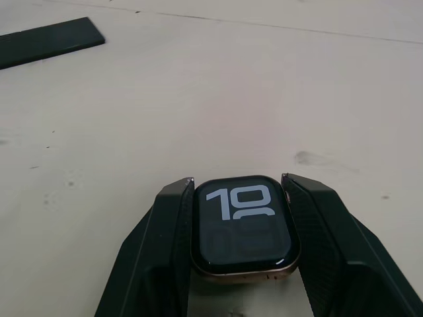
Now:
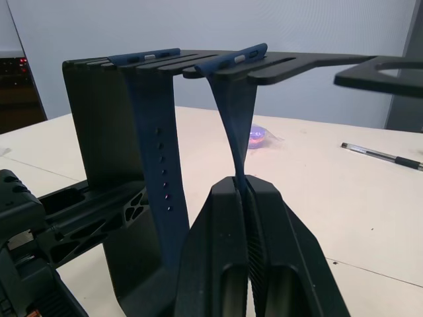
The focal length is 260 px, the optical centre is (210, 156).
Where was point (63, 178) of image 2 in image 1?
out of view
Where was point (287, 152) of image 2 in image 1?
out of view
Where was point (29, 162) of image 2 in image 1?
out of view
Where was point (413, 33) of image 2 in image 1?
out of view
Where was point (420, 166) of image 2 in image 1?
out of view
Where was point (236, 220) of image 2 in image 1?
on the gripper
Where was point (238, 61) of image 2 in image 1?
moved
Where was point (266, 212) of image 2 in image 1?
on the gripper
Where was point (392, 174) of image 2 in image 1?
out of view
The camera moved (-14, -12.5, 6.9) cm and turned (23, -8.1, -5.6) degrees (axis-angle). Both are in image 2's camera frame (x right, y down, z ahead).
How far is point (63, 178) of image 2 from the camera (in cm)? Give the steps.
Same point in image 1: out of view, so can't triangulate
Depth: about 38.4 cm
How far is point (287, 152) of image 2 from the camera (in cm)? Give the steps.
Same point in image 1: out of view, so can't triangulate
Depth: about 44.9 cm
